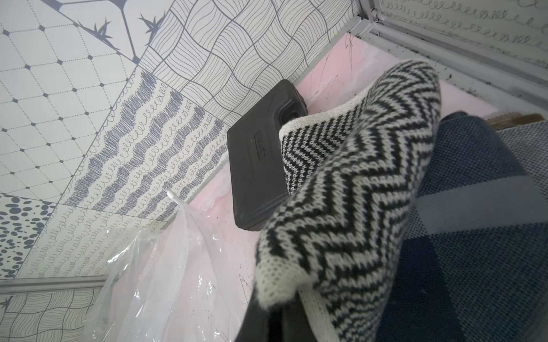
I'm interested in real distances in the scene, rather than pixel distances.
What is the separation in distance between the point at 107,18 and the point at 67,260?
2.373 ft

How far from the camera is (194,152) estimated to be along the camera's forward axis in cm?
51.7

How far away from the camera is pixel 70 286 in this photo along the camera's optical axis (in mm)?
686

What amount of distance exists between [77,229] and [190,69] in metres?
0.560

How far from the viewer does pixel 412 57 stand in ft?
1.029

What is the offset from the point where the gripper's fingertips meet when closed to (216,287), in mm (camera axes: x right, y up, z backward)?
(-116, -185, -309)

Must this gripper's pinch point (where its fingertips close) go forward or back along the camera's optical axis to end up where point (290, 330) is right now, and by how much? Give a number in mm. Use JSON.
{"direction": "back", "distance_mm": 37}

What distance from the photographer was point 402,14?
374 mm

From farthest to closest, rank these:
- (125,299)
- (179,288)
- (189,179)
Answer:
1. (125,299)
2. (189,179)
3. (179,288)

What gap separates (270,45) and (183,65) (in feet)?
0.601

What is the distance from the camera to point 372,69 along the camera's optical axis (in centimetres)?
33.7

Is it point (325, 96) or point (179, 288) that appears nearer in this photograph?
point (325, 96)

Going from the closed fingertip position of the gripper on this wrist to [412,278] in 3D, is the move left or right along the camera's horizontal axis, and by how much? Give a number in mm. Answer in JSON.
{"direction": "right", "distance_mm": 123}

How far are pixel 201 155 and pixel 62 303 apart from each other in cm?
71.3

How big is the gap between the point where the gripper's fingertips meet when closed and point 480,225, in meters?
0.166

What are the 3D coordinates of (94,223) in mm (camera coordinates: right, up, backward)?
(-521, -154, -562)

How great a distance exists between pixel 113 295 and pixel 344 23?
111.4 centimetres

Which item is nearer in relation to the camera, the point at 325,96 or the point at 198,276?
the point at 325,96

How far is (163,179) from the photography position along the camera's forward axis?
540mm

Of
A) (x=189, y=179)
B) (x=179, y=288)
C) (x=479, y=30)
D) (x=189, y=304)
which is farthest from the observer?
(x=189, y=179)

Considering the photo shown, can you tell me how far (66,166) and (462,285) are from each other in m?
0.667

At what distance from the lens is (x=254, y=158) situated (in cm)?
35.9

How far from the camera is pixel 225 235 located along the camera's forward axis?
0.438m

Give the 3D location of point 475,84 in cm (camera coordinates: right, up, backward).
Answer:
(26.7, 10.1, -25.1)

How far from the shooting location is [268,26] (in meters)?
0.383

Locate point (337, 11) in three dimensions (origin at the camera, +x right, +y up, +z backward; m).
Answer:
(0.142, 0.313, -0.412)
